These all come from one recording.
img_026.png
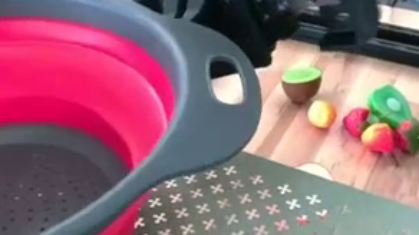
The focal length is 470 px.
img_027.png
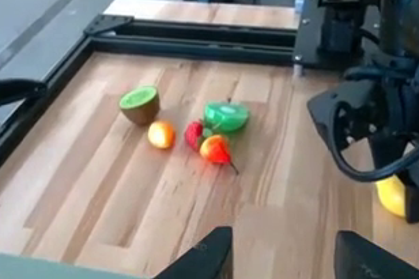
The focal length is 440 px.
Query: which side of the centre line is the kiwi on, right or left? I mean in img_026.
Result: Right.
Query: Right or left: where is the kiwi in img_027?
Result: Left.
